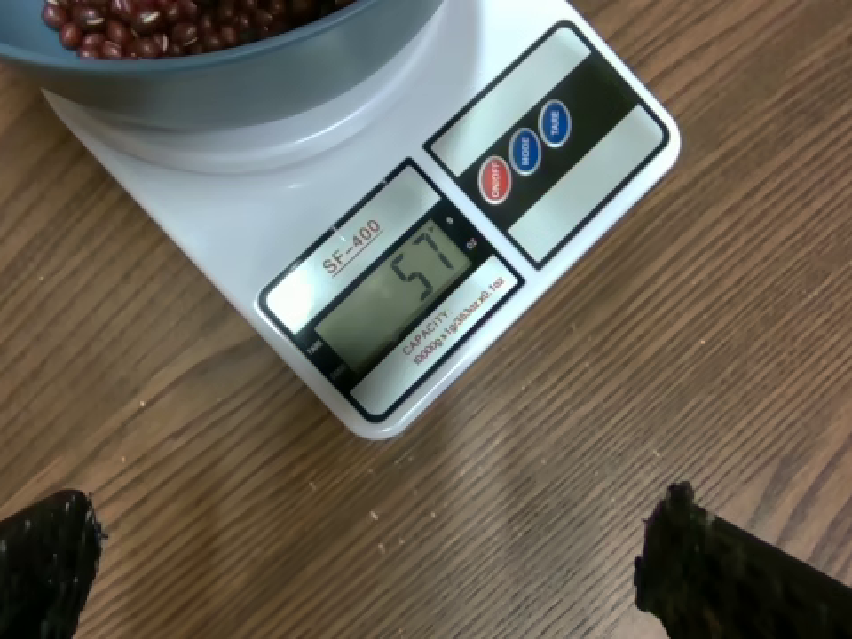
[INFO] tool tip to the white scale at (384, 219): 4.3 inches
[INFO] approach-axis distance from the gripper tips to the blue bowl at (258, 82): 2.4 inches
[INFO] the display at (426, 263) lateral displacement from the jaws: right by 0.6 inches
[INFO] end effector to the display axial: 4.0 inches
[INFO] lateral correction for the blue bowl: left
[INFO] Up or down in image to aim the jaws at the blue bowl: up
